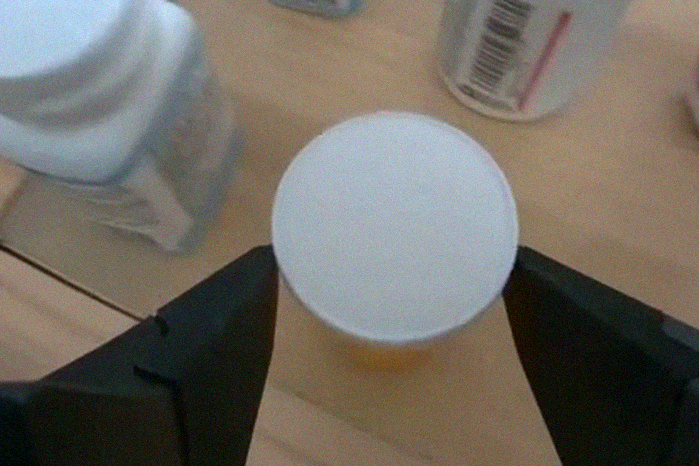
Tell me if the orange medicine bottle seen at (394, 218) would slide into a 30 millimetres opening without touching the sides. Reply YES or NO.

NO.

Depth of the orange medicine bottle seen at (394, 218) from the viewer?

97 millimetres.

